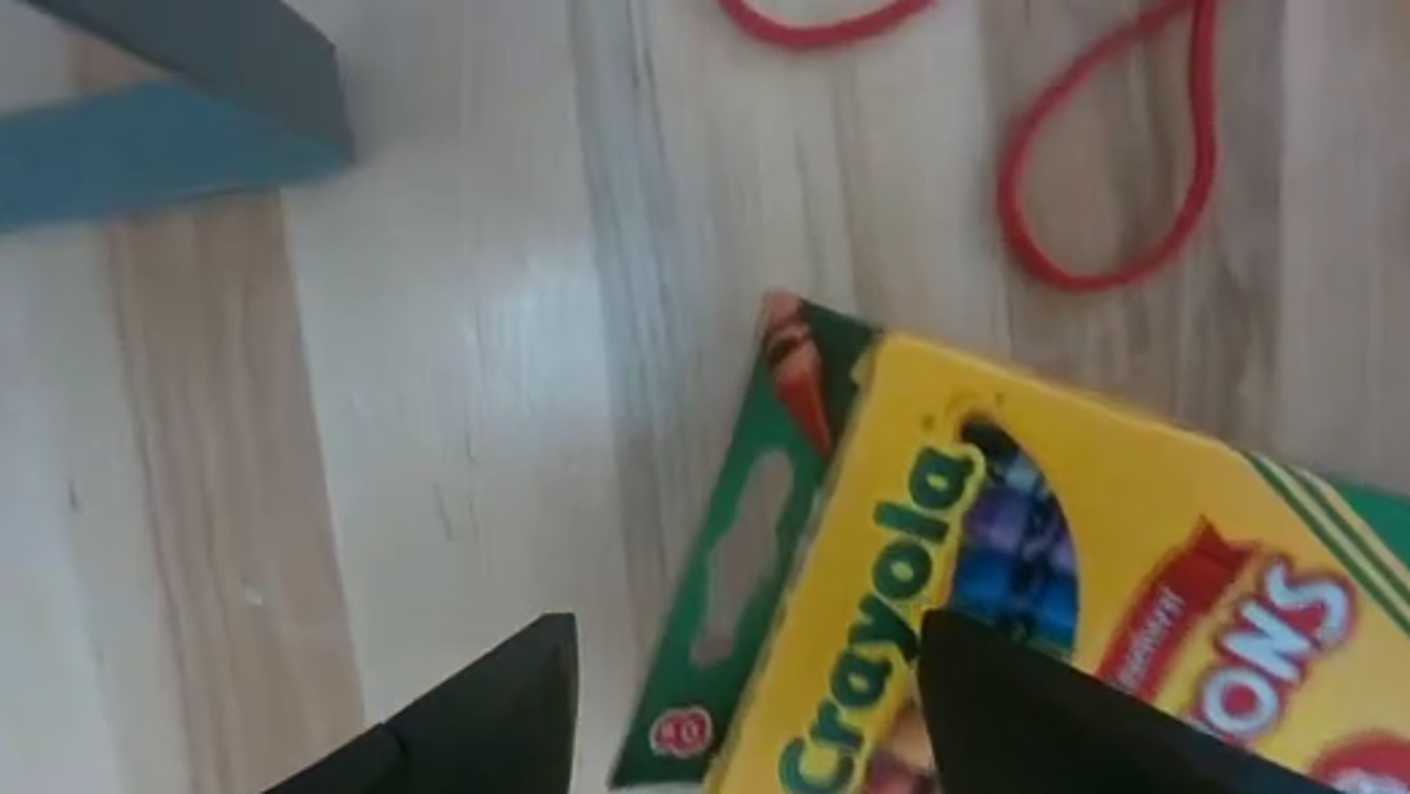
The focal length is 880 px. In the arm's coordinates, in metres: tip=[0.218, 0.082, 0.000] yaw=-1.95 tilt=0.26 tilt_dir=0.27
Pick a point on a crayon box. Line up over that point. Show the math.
Crayon box: at (1276, 598)
Where the gripper would land: (761, 636)
Error right in the image ≈ 0.063 m
Error up in the image ≈ 0.007 m
Image right, in the arm's axes = (cos(yaw), sin(yaw)) = (cos(-1.95), sin(-1.95)) = (-0.370, -0.929)
Image up, in the arm's axes = (-sin(yaw), cos(yaw)) = (0.929, -0.370)
Move = error right × image right + error up × image up = 0.063 × (-0.370, -0.929) + 0.007 × (0.929, -0.370) = (-0.017, -0.061) m
Goal = tip + move = (0.218, 0.082) + (-0.017, -0.061) = (0.201, 0.021) m
Distance to move = √((-0.017)² + (-0.061)²) = 0.063 m
Already lined up (within 0.02 m)? 0.063 ≥ 0.02, so no
